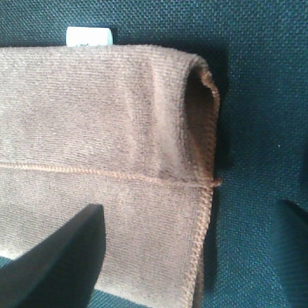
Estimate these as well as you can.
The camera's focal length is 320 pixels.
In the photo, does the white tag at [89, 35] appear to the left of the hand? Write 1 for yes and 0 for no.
1
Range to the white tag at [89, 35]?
approx. 16.2 centimetres
